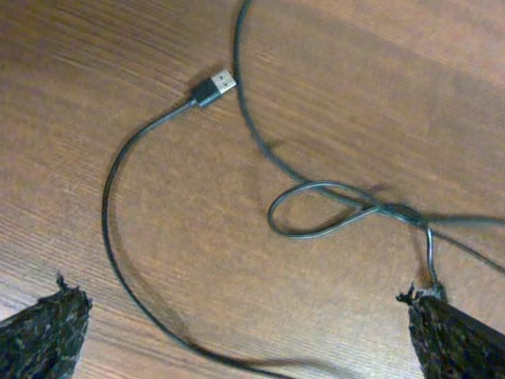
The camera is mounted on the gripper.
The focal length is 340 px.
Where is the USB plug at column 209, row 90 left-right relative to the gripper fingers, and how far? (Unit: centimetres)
3 centimetres left, more or less.
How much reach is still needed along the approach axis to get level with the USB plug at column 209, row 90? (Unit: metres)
0.16 metres along the approach axis.
